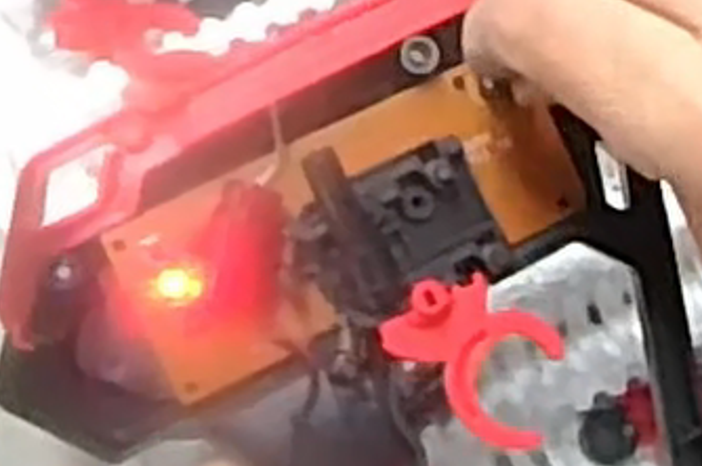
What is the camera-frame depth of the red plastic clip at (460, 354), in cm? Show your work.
Edge pixels: (386, 320), (539, 448)
Physical span across the view ≈ 4.2 cm
Span in the image = sqrt((539 - 386)^2 + (448 - 320)^2) = 199 px
Focal length ≈ 1460 px
Depth = focal length * physical span / span in the image = 1460 * 4.2 / 199 = 30.8 cm
